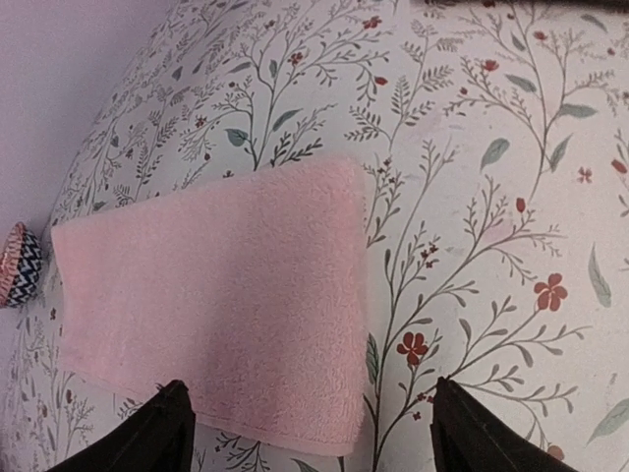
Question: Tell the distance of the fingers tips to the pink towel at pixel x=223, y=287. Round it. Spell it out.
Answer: Twelve centimetres

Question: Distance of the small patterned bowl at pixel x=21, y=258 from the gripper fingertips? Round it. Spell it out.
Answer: Thirty-nine centimetres

